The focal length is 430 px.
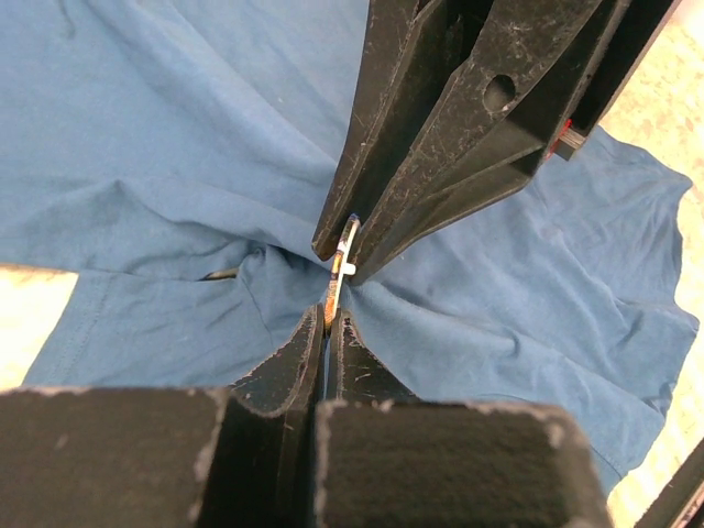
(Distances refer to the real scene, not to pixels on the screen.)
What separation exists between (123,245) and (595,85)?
0.25 meters

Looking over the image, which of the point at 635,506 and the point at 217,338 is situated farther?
the point at 635,506

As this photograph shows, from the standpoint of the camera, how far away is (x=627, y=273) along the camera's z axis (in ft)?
1.20

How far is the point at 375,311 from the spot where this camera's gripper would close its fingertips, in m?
0.14

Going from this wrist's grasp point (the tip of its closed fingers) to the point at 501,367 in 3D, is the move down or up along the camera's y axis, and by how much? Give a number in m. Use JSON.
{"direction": "down", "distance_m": 0.052}

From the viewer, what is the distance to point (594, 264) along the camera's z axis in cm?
35.8

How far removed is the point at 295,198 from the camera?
0.30 meters

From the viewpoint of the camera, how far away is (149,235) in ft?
0.87

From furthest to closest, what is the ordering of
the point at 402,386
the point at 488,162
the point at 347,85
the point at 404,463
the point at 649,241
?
1. the point at 649,241
2. the point at 347,85
3. the point at 488,162
4. the point at 402,386
5. the point at 404,463

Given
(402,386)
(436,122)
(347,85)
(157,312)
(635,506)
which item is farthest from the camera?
(347,85)

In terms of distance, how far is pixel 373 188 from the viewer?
0.15m

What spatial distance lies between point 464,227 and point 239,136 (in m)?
0.18

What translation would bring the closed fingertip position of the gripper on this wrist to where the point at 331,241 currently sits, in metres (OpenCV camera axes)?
(-0.001, -0.027, 0.003)

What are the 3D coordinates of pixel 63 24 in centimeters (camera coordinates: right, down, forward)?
(-20.6, -17.4, 30.6)

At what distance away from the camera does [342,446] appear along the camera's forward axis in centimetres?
3.1

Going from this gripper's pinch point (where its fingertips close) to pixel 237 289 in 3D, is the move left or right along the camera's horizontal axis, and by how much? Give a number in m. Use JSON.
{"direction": "left", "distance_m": 0.065}

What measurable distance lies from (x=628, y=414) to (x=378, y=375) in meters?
0.30

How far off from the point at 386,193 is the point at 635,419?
0.28 meters

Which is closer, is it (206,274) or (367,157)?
(367,157)

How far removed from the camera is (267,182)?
30.5cm

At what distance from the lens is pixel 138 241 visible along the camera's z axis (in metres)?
0.26

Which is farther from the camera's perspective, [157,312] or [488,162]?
[157,312]

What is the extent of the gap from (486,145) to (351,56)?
281 mm

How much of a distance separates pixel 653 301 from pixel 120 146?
16.98 inches

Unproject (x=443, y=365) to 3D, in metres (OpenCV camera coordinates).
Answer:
(0.062, 0.066, 0.287)

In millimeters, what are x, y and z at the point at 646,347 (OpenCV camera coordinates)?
(229, 62, 330)

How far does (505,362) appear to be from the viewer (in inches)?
11.79
